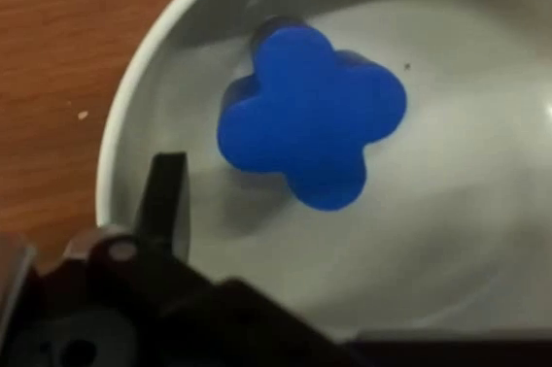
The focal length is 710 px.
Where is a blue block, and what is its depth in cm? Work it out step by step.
Pixel: (311, 114)
Edge pixels: (241, 79), (365, 148)
Apparent span = √((365 - 241)² + (148 - 79)²) = 142 px
True span ≈ 3.6 cm
Depth = focal length · true span / apparent span = 710 · 3.6 / 142 = 18.0 cm
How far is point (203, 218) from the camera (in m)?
0.190
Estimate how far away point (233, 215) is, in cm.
19.4
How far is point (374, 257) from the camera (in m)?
0.201
